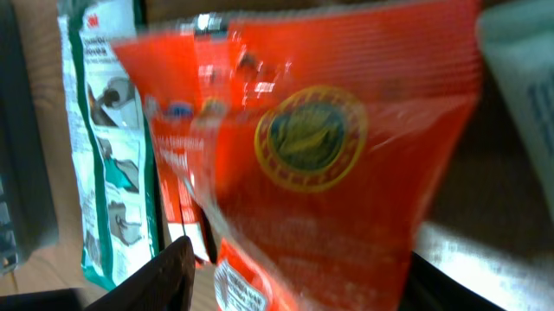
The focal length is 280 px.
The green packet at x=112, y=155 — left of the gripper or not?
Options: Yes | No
Yes
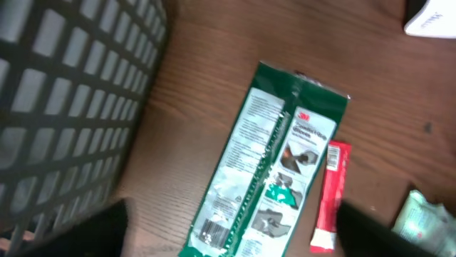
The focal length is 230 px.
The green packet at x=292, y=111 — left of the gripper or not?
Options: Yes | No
No
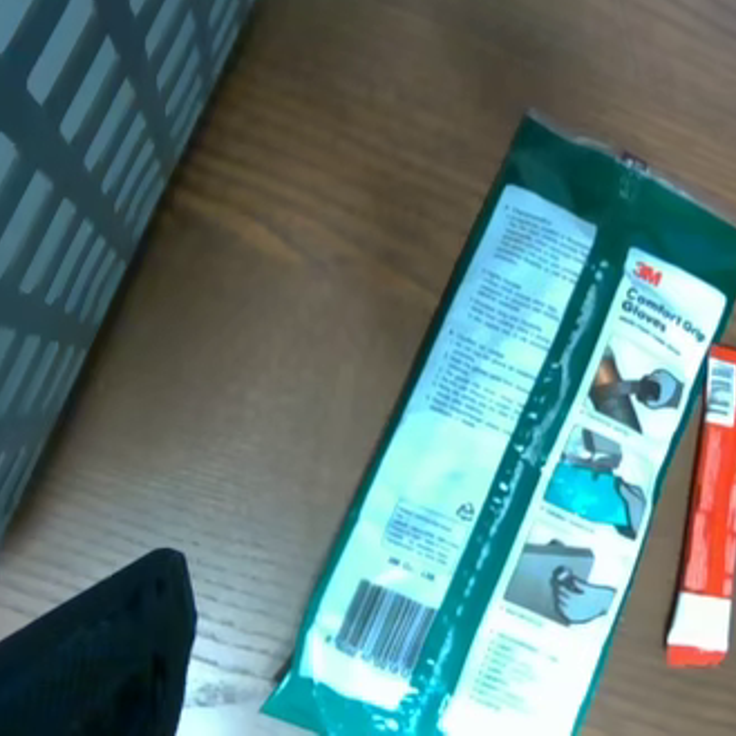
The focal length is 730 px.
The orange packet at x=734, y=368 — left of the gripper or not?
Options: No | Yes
No
